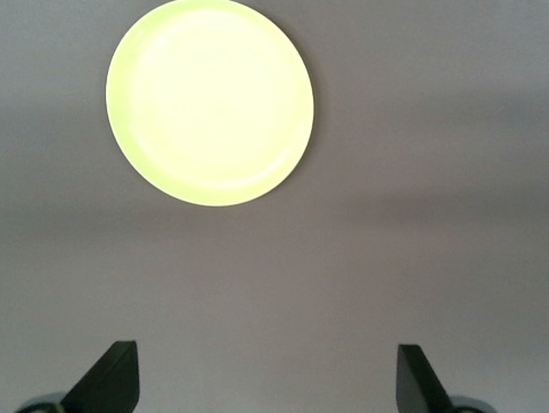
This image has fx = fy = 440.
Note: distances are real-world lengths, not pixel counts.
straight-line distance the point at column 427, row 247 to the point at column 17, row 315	0.46 m.
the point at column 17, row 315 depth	0.51 m.
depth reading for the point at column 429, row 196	0.43 m.
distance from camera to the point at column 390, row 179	0.42 m.
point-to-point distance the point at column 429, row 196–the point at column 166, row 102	0.27 m.
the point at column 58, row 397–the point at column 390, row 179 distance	0.47 m.
